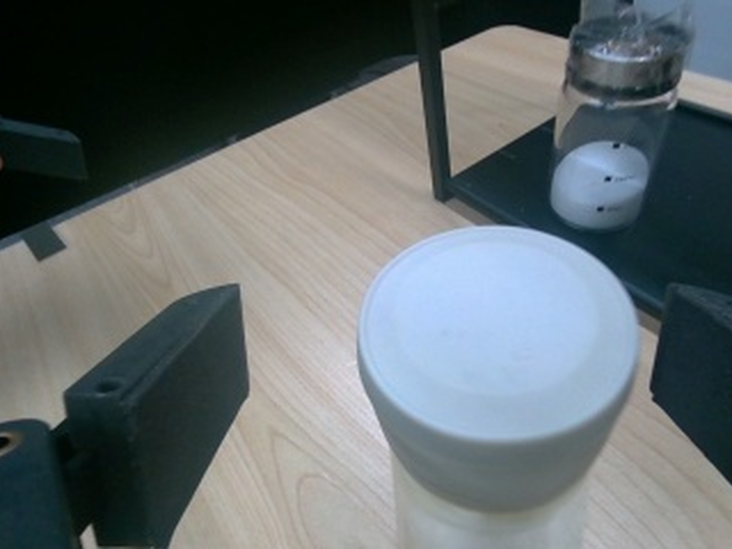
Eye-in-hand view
Q: Which object lies further away from the lens, the point at column 193, row 170 or the point at column 72, row 408?
A. the point at column 193, row 170
B. the point at column 72, row 408
A: A. the point at column 193, row 170
Q: Which object lies further away from the lens, the point at column 296, row 387 or the point at column 479, row 161?
A. the point at column 479, row 161
B. the point at column 296, row 387
A: A. the point at column 479, row 161
Q: Which object lies further away from the lens, the point at column 653, row 131 or the point at column 534, row 101?
A. the point at column 653, row 131
B. the point at column 534, row 101
A: B. the point at column 534, row 101
